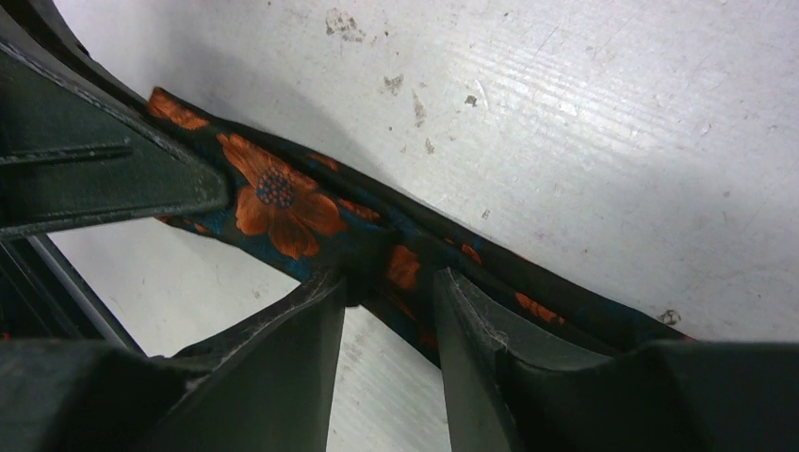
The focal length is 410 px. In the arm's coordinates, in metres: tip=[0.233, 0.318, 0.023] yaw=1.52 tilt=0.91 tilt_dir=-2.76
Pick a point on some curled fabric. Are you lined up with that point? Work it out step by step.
Curled fabric: at (312, 217)
Spot straight below the gripper: (399, 271)
Offset right in the image ≈ -0.028 m
Offset up in the image ≈ 0.021 m
Image right, in the arm's axes = (cos(yaw), sin(yaw)) = (cos(1.52), sin(1.52)) = (0.051, 0.999)
Image up, in the arm's axes = (-sin(yaw), cos(yaw)) = (-0.999, 0.051)
Move = offset right × image right + offset up × image up = -0.028 × (0.051, 0.999) + 0.021 × (-0.999, 0.051) = (-0.022, -0.027) m
Target = tip + move = (0.233, 0.318) + (-0.022, -0.027) = (0.211, 0.291) m
Distance to move = √((-0.022)² + (-0.027)²) = 0.035 m
Lined up (within 0.02 m)? 0.035 ≥ 0.02, so no
